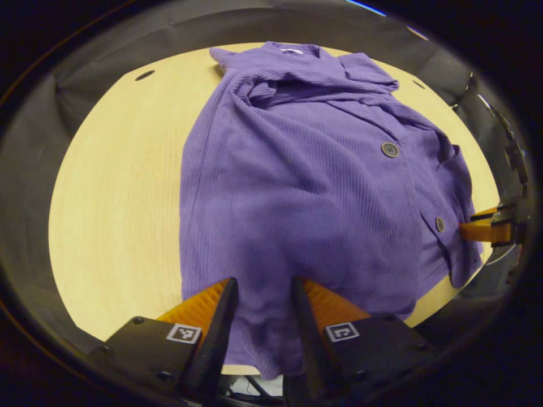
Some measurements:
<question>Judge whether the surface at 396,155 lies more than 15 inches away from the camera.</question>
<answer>no</answer>
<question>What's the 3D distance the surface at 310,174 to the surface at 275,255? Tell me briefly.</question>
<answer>About 3.6 inches, straight-line.</answer>
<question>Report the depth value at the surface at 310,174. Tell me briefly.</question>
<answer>6.6 inches.</answer>
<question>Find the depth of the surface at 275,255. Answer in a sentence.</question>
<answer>I'd estimate 6.0 inches.</answer>
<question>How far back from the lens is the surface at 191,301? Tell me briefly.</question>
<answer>Maybe 3.8 inches.</answer>
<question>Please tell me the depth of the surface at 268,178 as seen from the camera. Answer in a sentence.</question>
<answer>The surface at 268,178 sits about 6.6 inches away.</answer>
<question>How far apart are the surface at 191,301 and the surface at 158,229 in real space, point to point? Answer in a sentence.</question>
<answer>My estimate is 4.0 inches.</answer>
